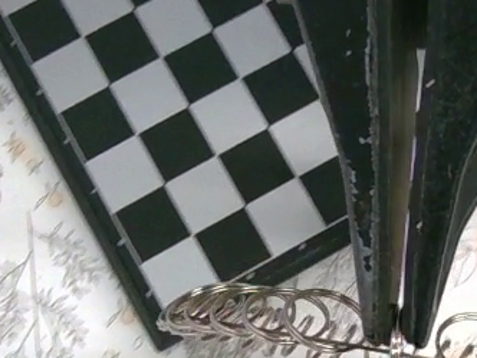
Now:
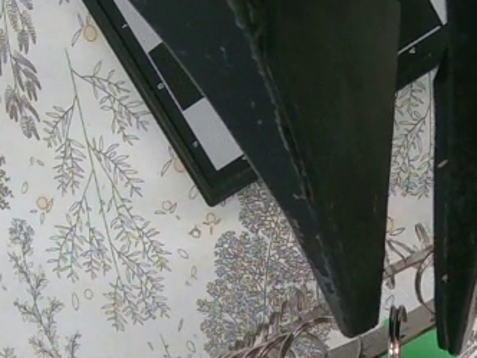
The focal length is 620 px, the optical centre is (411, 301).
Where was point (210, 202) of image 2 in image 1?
[157, 348]
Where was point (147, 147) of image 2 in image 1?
[96, 299]
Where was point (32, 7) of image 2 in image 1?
[1, 176]
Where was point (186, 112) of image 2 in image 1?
[144, 265]
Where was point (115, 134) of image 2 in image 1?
[65, 288]
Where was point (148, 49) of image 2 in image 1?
[114, 211]
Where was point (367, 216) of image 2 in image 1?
moved
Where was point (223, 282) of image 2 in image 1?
out of view
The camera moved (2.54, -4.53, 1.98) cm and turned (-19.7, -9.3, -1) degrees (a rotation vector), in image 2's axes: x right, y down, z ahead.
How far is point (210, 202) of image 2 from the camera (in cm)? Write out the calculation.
In image 1: (157, 348)
Lens distortion: small
Without the rotation = (157, 348) rotated by (19.7, 9.3, 1) degrees = (264, 130)
Parallax in y = 130 - 202 = -72 px
Pixels from centre = 130 - 301 = -171 px
Depth = (focal length * move down - pixels from centre * move ahead) / parallax = (620 * (-4.53) - (-171) * 1.98) / (-72) = (-2808.6 - (-338.58)) / (-72) = -2470.02 / (-72) = 34.3 cm
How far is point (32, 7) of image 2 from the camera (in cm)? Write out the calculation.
In image 1: (1, 176)
Lens distortion: too large to triangulate
Depth by eye ≈ 35.3 cm
